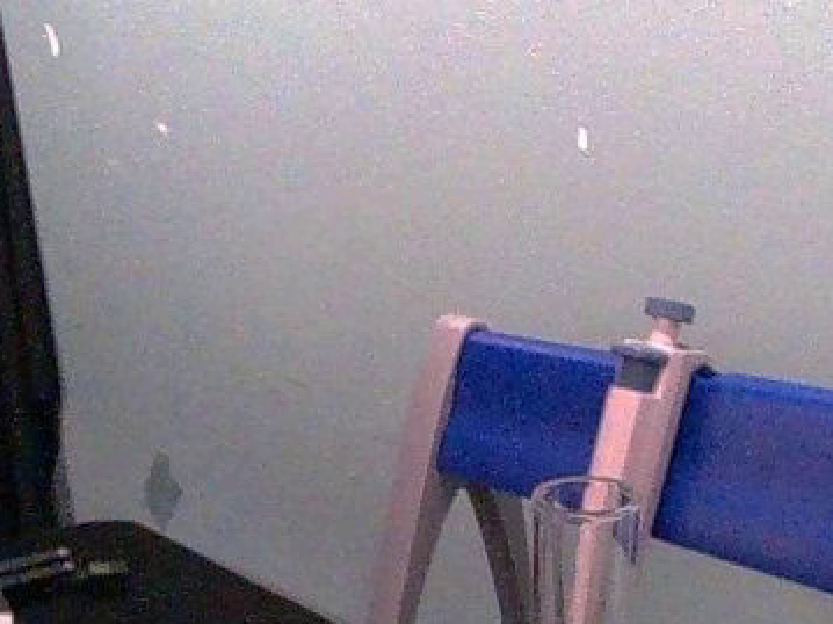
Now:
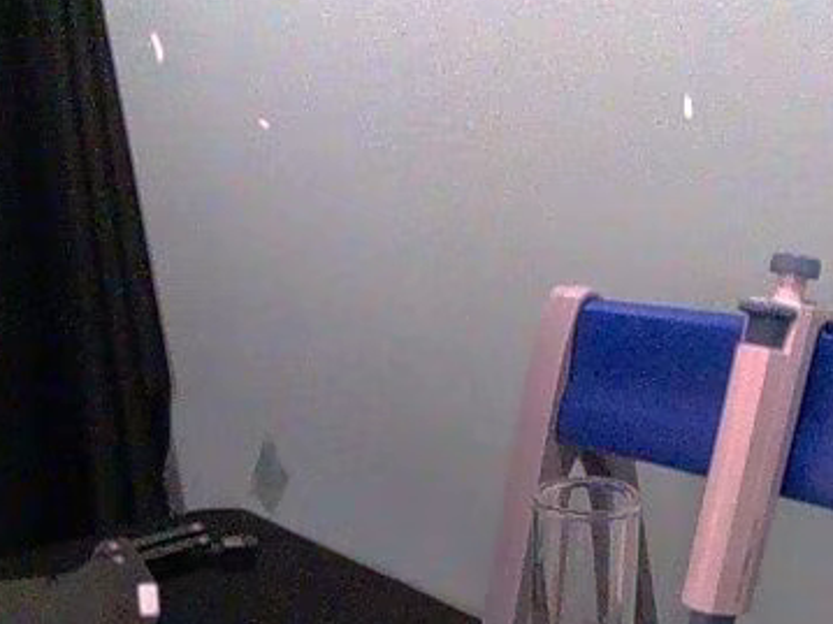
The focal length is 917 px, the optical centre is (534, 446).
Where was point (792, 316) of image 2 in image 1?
[663, 361]
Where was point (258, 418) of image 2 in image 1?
[151, 429]
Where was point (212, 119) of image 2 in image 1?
[108, 119]
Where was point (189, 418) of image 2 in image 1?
[79, 426]
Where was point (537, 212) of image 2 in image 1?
[434, 234]
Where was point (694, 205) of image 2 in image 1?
[588, 236]
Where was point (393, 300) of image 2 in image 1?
[290, 315]
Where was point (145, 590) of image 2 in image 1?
out of view
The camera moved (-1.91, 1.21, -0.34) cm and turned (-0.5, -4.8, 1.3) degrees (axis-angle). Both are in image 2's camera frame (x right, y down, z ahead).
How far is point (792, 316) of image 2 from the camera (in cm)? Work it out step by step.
In image 1: (663, 361)
Lens distortion: small
With the camera's turn undone = (663, 361) rotated by (0.5, 4.8, -1.3) degrees = (741, 348)
Shift in x = 741 − 792 = -51 px
Pixels from centre = 741 − 534 = 207 px
Depth = (focal length × move right − pixels from centre × move ahead) ÷ shift = (917 × (-1.91) − 207 × (-0.34)) ÷ (-51) = (-1751.47 − (-70.38)) ÷ (-51) = -1681.09 ÷ (-51) = 33.0 cm
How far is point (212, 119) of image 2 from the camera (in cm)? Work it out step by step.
In image 1: (108, 119)
Lens distortion: small
With the camera's turn undone = (108, 119) rotated by (0.5, 4.8, -1.3) degrees = (190, 130)
Shift in x = 190 − 212 = -22 px
Pixels from centre = 190 − 534 = -344 px
Depth = (focal length × move right − pixels from centre × move ahead) ÷ shift = (917 × (-1.91) − (-344) × (-0.34)) ÷ (-22) = (-1751.47 − 116.96) ÷ (-22) = -1868.43 ÷ (-22) = 84.9 cm
